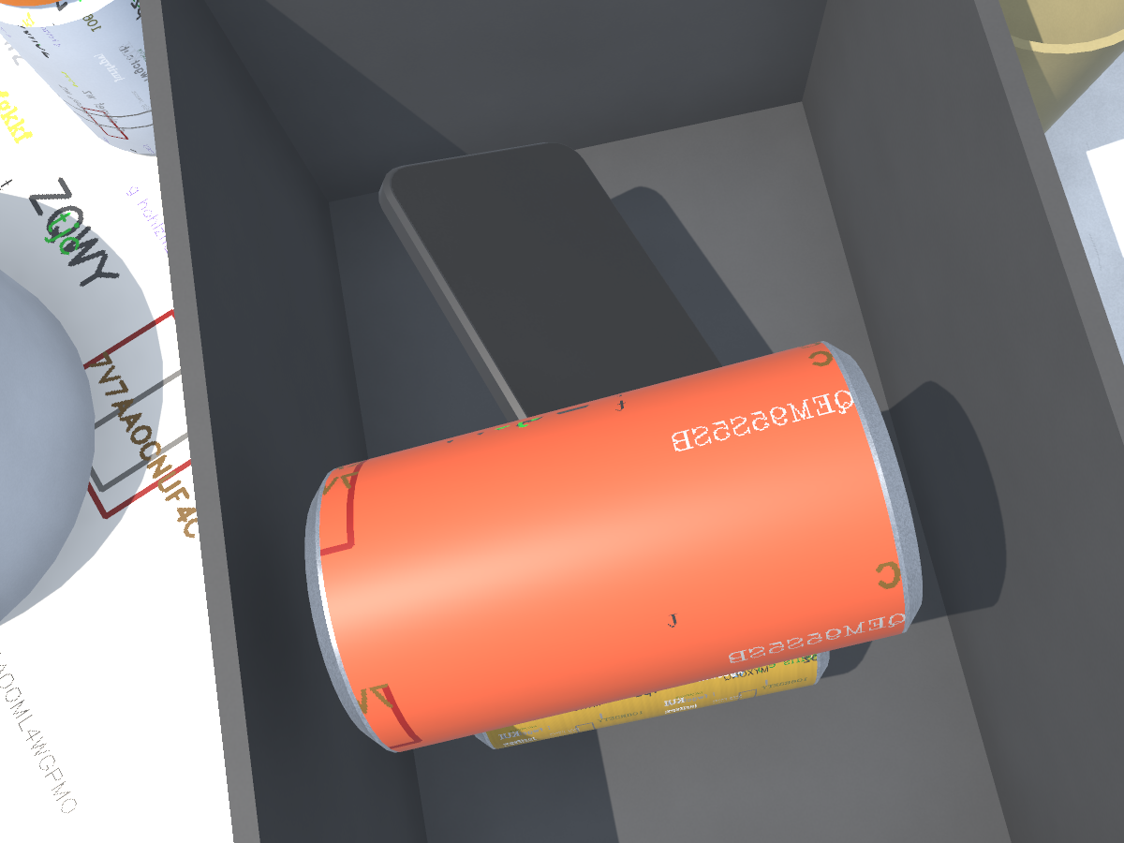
From where the picture was taken, the can at <612, 550> is about twenty-two centimetres away.
From where the picture was taken, the point at <578, 322> is about thirty-three centimetres away.
From where the picture was taken, the point at <934, 780> is about thirty-eight centimetres away.
From where the picture was taken, the point at <664, 611> is about twenty-three centimetres away.
From where the picture was taken, the point at <258, 76> is about thirty-six centimetres away.
